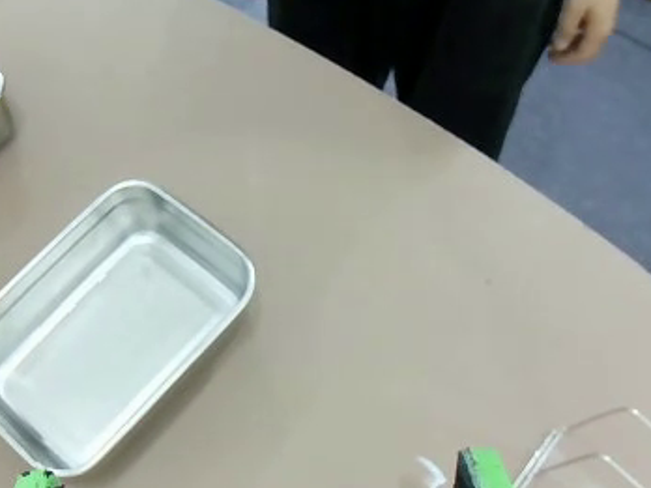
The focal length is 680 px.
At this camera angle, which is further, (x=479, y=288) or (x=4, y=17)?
(x=4, y=17)

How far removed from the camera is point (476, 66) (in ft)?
2.555

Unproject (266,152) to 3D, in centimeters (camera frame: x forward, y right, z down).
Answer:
(52.9, -4.5, -7.2)

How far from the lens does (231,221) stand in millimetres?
498

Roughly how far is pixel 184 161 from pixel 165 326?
0.138 meters

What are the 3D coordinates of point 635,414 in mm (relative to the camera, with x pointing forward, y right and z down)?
(448, 227, 116)

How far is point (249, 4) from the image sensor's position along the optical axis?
184.9 centimetres

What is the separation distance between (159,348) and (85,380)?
0.056 meters

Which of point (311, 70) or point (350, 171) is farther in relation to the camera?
point (311, 70)

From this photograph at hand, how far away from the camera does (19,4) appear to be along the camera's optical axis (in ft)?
1.983

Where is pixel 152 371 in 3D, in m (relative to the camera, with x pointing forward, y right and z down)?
(0.437, -0.115, 0.084)

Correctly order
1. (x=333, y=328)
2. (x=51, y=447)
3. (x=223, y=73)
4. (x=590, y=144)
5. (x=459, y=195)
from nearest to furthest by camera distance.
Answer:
(x=51, y=447) < (x=333, y=328) < (x=459, y=195) < (x=223, y=73) < (x=590, y=144)

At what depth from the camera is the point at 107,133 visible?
0.531 meters

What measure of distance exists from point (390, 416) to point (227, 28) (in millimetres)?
368

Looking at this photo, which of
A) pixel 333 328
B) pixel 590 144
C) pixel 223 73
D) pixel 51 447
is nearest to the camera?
pixel 51 447

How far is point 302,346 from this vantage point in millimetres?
455

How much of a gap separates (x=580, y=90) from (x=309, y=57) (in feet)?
4.756

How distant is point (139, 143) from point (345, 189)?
16.7 centimetres

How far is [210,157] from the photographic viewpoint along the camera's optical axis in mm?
524

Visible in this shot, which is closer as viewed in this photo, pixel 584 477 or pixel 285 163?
pixel 584 477

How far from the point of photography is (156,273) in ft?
1.552

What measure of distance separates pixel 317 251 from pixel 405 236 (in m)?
0.067

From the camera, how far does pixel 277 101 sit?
1.819ft
